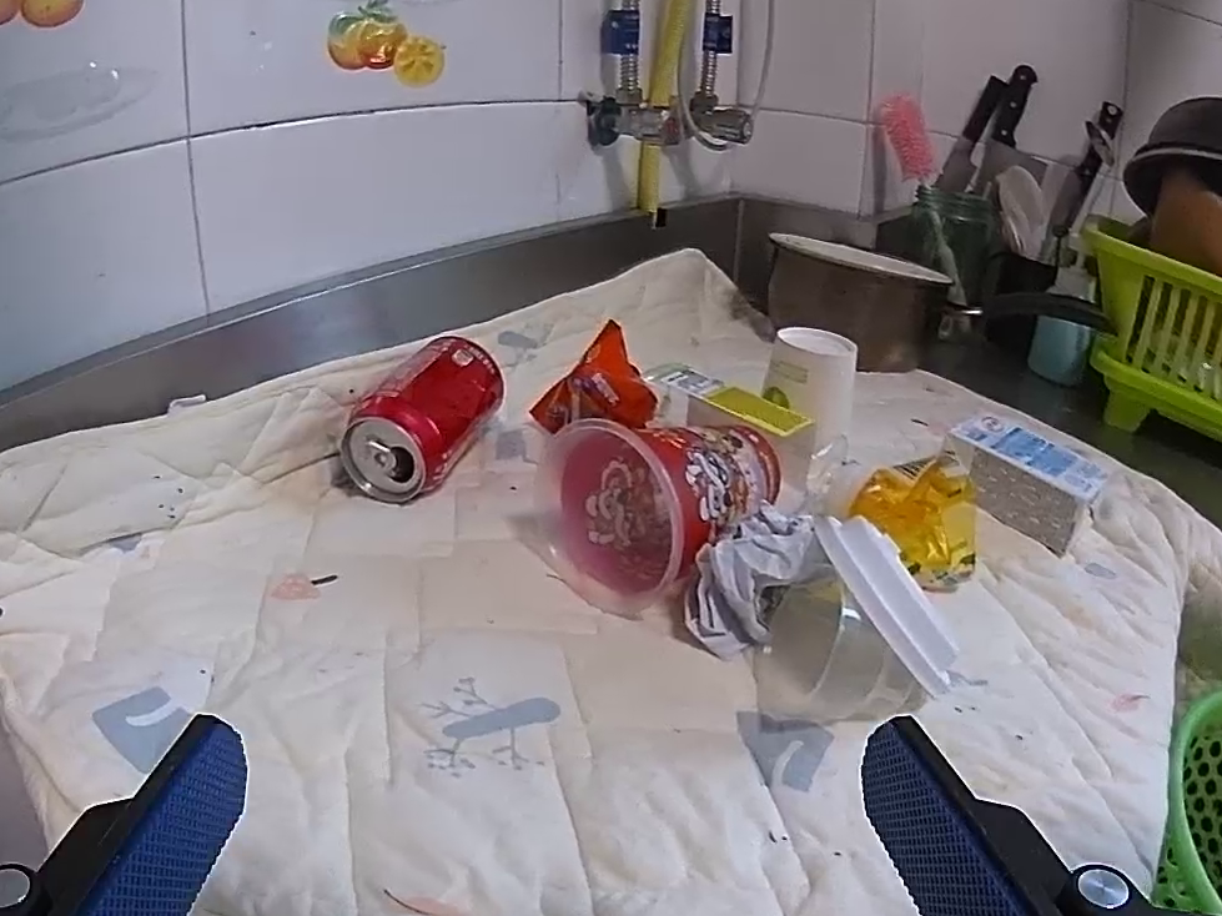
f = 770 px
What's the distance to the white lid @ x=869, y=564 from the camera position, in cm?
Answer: about 28 centimetres
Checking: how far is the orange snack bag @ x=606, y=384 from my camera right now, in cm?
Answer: about 44 centimetres
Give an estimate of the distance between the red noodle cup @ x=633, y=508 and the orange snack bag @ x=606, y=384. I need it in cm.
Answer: about 10 centimetres
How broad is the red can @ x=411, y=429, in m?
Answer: about 0.06 metres
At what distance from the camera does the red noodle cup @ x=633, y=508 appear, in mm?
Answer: about 371 millimetres
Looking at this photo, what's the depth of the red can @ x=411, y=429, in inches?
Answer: about 16 inches
